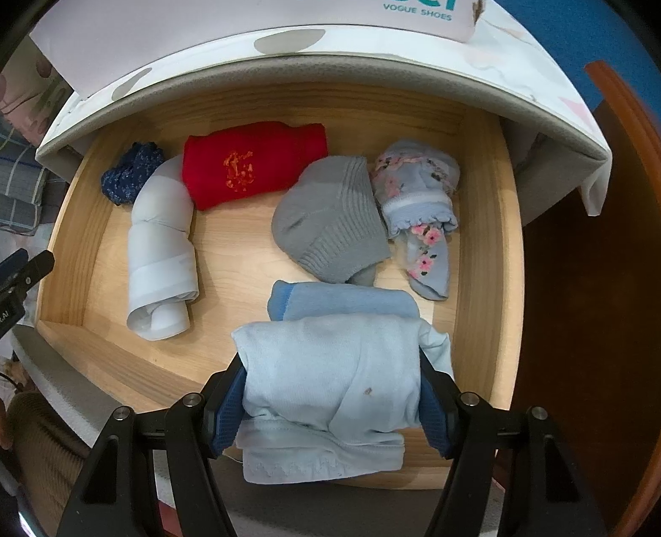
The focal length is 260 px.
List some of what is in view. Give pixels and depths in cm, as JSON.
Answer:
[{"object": "pale blue underwear", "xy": [335, 382], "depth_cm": 8.6}]

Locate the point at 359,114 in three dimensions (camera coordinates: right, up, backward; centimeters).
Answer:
(2.9, 15.2, -22.4)

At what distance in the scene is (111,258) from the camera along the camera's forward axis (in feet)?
0.71

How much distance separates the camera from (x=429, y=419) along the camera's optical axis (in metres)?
0.07

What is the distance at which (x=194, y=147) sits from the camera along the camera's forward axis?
0.563 ft

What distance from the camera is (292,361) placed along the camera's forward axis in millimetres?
90

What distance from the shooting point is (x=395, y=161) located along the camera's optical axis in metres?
0.18

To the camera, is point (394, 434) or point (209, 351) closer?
point (394, 434)

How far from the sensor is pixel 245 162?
0.18 meters

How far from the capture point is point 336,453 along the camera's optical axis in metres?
0.08

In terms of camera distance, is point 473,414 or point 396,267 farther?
point 396,267

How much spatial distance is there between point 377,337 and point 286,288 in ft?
0.27

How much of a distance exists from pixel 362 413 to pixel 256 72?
0.14 m

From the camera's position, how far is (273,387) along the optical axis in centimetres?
8.6

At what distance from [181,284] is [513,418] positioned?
0.20 meters

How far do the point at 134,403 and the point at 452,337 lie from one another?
0.745 feet

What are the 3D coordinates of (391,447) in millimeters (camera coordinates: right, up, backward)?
(25, -72, -84)

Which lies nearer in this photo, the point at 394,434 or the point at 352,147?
the point at 394,434
